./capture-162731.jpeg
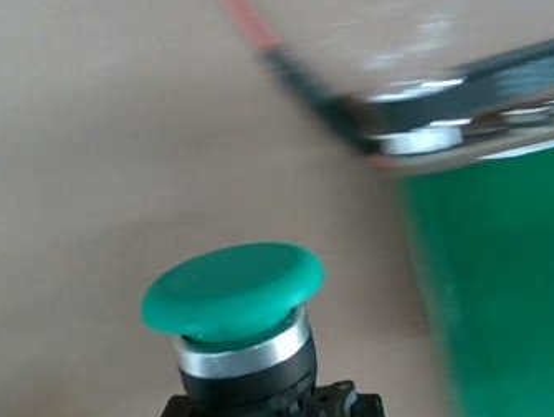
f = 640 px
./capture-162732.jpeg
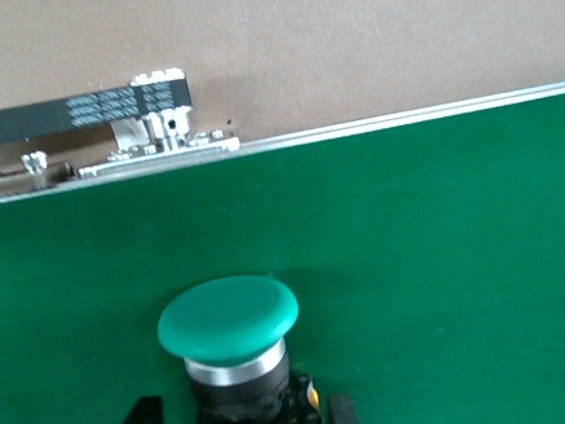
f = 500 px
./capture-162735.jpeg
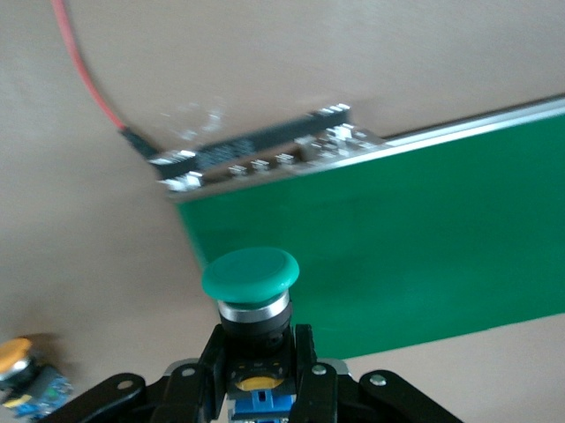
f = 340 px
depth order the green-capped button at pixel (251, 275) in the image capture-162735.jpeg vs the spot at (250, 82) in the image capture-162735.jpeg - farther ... the spot at (250, 82) in the image capture-162735.jpeg
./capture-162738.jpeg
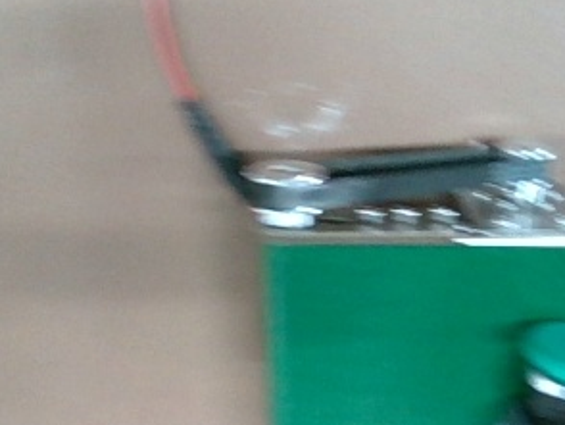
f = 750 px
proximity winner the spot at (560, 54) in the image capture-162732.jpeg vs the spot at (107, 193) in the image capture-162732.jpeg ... the spot at (107, 193) in the image capture-162732.jpeg
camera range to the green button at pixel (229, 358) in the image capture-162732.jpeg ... 0.132 m
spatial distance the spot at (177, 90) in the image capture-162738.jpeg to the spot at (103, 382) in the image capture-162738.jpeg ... 0.171 m
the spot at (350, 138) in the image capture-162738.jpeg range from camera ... 0.356 m
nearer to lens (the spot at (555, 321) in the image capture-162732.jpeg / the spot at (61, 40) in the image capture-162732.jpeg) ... the spot at (555, 321) in the image capture-162732.jpeg
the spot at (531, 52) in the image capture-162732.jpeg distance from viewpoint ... 0.217 m
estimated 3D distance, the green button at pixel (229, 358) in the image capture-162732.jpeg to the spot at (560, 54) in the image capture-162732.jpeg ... 0.191 m
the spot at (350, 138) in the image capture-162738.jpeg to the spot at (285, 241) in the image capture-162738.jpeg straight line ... 0.076 m
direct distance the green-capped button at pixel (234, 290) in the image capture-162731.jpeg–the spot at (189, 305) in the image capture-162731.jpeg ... 0.009 m
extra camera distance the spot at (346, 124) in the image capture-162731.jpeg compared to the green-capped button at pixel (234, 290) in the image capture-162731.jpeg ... 0.135 m
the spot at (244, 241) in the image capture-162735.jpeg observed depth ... 0.216 m
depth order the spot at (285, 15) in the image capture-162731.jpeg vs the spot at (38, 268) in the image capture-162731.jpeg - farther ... the spot at (38, 268) in the image capture-162731.jpeg
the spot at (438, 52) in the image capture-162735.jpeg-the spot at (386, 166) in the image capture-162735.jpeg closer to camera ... the spot at (386, 166) in the image capture-162735.jpeg
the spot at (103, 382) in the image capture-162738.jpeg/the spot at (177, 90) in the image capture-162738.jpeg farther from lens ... the spot at (103, 382) in the image capture-162738.jpeg
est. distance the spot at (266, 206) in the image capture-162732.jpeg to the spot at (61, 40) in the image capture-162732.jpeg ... 0.117 m
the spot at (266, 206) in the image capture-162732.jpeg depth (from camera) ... 0.150 m
